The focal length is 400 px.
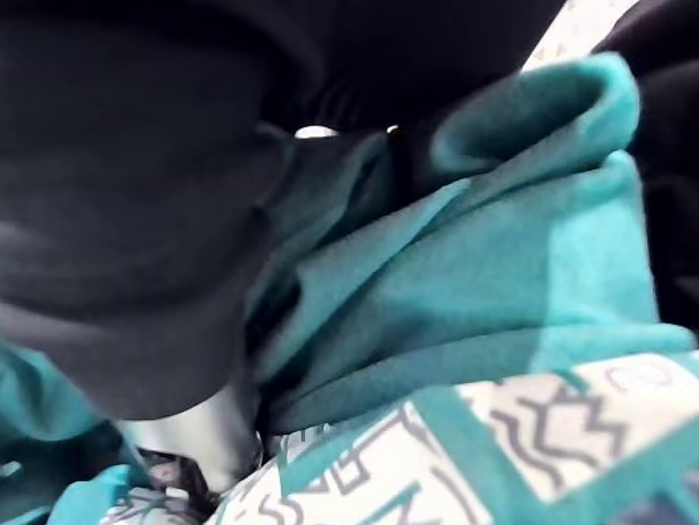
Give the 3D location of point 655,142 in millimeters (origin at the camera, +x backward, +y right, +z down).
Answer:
(-125, 93, -36)

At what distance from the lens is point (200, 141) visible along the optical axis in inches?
1.82

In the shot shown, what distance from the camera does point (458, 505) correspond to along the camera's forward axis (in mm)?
68

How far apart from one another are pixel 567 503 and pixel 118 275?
2.96 inches

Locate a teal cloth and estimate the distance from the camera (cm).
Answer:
(513, 268), 7.2 cm

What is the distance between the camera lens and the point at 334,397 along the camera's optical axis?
8.2 centimetres

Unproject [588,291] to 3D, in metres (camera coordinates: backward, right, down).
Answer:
(-0.070, 0.042, 0.005)

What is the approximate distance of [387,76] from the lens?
2.81 inches

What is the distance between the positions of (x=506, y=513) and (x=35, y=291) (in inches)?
3.36

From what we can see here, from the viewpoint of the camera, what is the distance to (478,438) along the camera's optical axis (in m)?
0.070

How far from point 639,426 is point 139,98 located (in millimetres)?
82

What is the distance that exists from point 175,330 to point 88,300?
1.4 cm

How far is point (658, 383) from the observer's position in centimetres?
6.7

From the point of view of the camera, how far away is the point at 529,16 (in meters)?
0.067

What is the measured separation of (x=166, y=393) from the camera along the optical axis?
72 millimetres

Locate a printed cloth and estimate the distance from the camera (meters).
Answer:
[555, 455], 0.069 meters
